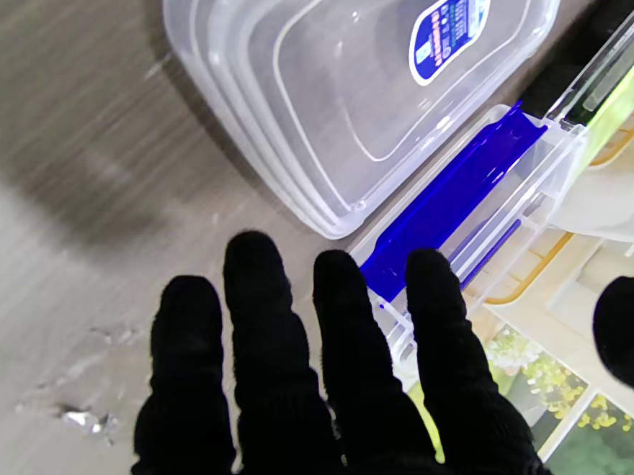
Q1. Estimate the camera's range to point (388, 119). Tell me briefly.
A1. Estimated at 0.204 m.

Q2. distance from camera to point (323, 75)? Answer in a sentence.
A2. That's 0.156 m.

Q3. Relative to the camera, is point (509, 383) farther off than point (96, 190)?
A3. yes

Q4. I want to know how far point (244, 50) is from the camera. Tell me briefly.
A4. Roughly 0.126 m from the viewpoint.

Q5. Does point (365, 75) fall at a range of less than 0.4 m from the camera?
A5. yes

